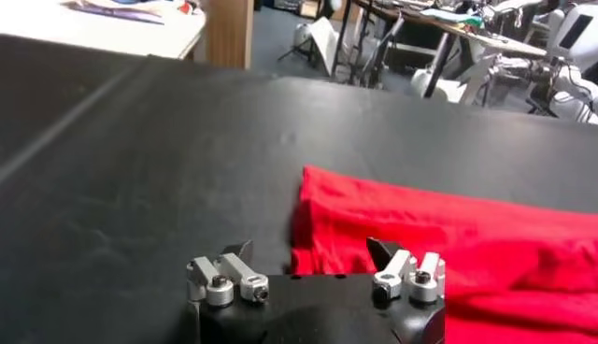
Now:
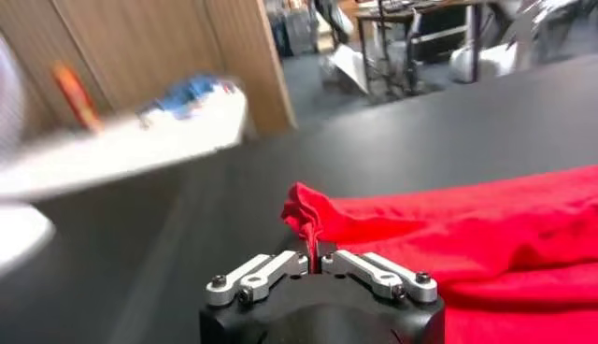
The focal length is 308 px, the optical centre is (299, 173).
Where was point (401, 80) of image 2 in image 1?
[364, 75]
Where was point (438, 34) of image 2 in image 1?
[412, 47]
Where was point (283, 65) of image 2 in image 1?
[258, 10]
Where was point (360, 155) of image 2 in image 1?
[298, 119]
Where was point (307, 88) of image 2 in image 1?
[276, 45]
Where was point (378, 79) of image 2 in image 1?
[345, 66]
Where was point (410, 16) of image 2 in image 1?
[395, 17]
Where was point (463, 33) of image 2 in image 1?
[432, 57]
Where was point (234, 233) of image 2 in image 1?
[139, 146]
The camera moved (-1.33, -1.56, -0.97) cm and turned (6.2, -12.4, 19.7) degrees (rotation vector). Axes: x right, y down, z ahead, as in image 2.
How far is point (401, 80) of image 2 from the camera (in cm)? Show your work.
In image 1: (364, 75)
Lens distortion: small
Without the rotation = (364, 75) rotated by (-6.2, 12.4, -19.7) degrees = (400, 78)
Parallax in y = 78 − 80 = -2 px, too small to triangulate
Depth by eye ≈ 238.6 cm
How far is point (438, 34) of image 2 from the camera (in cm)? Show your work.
In image 1: (412, 47)
Lens distortion: small
Without the rotation = (412, 47) rotated by (-6.2, 12.4, -19.7) degrees = (438, 31)
Parallax in y = 31 − 34 = -3 px, too small to triangulate
Depth by eye ≈ 344.6 cm
